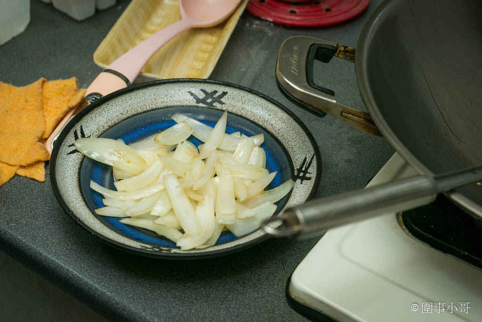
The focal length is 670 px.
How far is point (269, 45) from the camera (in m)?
0.82
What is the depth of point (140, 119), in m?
0.61
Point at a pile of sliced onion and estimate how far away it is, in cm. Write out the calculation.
Position in the image: (188, 181)
Endpoints: (76, 146), (288, 191)
Span in pixels = √((288 − 76)² + (191 − 146)²) = 217 px
Physical span ≈ 17.9 cm
Distance = focal length × physical span / span in pixels = 670 × 17.9 / 217 = 55.3 cm
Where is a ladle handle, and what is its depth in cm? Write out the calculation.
Position in the image: (120, 73)
Endpoints: (45, 142), (184, 19)
Span in pixels = √((184 − 45)² + (142 − 19)²) = 186 px
Physical span ≈ 18.3 cm
Distance = focal length × physical span / span in pixels = 670 × 18.3 / 186 = 65.9 cm
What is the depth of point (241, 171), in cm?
56.4
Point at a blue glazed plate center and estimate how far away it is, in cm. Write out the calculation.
Position in the image: (157, 125)
Endpoints: (81, 182), (276, 140)
Span in pixels = √((276 − 81)² + (182 − 140)²) = 199 px
Physical span ≈ 17.7 cm
Distance = focal length × physical span / span in pixels = 670 × 17.7 / 199 = 59.6 cm
